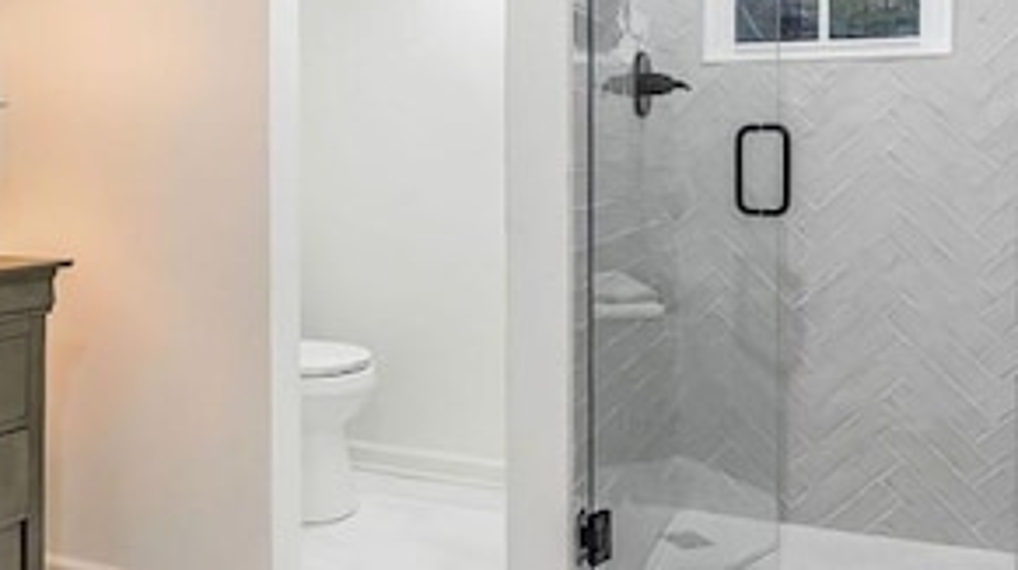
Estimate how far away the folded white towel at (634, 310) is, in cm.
251.0
